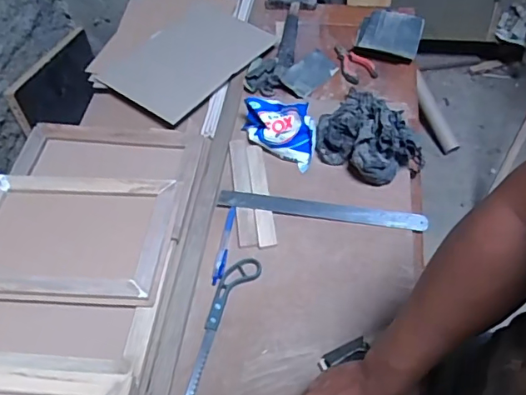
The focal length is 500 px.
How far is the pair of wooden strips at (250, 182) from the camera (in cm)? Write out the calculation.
Edge pixels: (244, 140), (258, 247)
Physical size across the line of sight ≈ 17.4 cm
Apparent size = √((258 - 244)² + (247 - 140)²) = 108 px
Distance from the camera = focal length × physical size / apparent size = 500 × 17.4 / 108 = 80.6 cm
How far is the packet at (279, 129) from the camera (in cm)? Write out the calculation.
Edge pixels: (302, 102), (302, 173)
Physical size across the line of sight ≈ 12.1 cm
Apparent size = 173 - 102 = 71 px
Distance from the camera = focal length × physical size / apparent size = 500 × 12.1 / 71 = 85.2 cm
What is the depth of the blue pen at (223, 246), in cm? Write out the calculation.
Edge pixels: (234, 207), (215, 285)
Physical size across the line of sight ≈ 12.1 cm
Apparent size = √((234 - 215)² + (285 - 207)²) = 80 px
Distance from the camera = focal length × physical size / apparent size = 500 × 12.1 / 80 = 75.6 cm
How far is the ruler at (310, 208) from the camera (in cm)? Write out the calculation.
Edge pixels: (219, 197), (428, 224)
Physical size across the line of sight ≈ 33.2 cm
Apparent size = √((428 - 219)² + (224 - 197)²) = 211 px
Distance from the camera = focal length × physical size / apparent size = 500 × 33.2 / 211 = 78.7 cm
